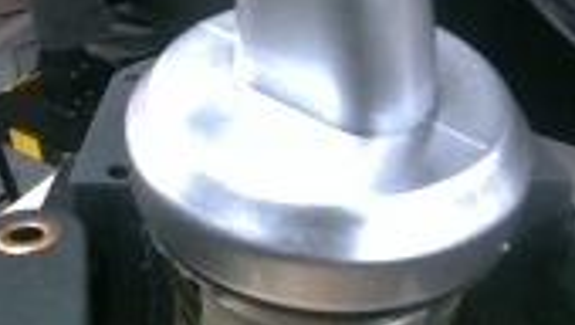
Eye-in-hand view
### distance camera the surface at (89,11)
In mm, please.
1617

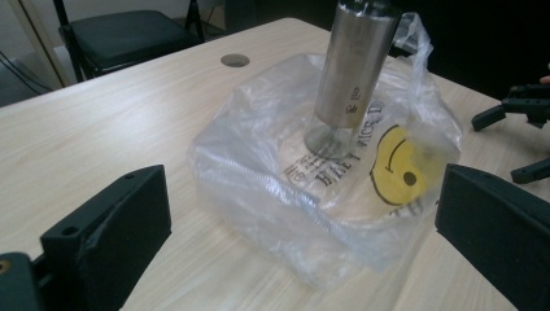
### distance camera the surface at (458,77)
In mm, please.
1074

